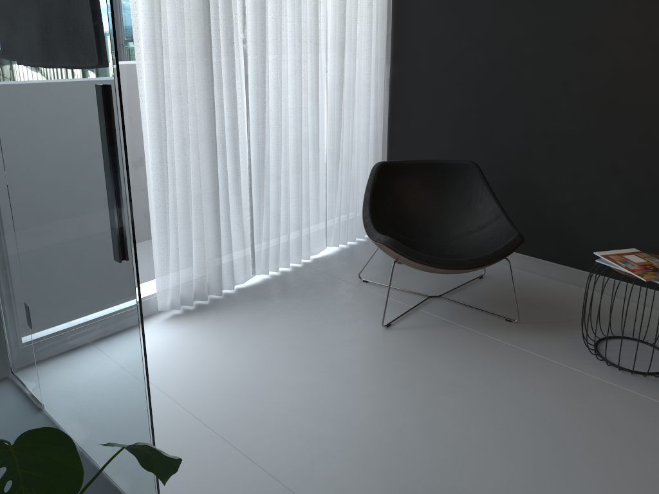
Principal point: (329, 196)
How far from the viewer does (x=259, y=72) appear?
2980 millimetres

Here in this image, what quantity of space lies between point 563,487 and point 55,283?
64.2 inches

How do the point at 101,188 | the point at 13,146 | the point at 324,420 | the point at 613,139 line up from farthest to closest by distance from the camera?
the point at 613,139 > the point at 324,420 > the point at 101,188 > the point at 13,146

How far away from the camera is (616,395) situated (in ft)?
7.43

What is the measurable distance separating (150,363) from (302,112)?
5.11ft

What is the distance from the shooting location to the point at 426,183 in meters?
3.26

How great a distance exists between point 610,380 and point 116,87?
2.22 metres

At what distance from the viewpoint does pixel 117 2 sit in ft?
8.24

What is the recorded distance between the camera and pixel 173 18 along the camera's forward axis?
2.60 metres

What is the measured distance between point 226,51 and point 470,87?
1504 mm

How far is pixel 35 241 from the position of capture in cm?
122

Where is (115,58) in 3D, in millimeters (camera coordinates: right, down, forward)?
(-478, -309, 1270)

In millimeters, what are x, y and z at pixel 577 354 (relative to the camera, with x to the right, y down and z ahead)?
(1116, 710, 2557)

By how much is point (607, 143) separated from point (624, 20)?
0.62m

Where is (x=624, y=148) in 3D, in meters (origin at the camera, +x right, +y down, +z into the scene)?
(1.52, -0.25, 2.93)

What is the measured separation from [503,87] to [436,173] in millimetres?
643

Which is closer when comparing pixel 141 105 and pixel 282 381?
pixel 282 381

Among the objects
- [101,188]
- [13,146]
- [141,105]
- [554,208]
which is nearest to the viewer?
[13,146]

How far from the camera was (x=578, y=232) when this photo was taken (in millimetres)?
3180

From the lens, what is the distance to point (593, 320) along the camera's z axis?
285 cm

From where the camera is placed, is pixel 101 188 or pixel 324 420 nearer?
pixel 101 188

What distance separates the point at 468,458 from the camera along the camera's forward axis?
76.0 inches

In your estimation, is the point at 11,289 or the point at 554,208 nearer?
the point at 11,289
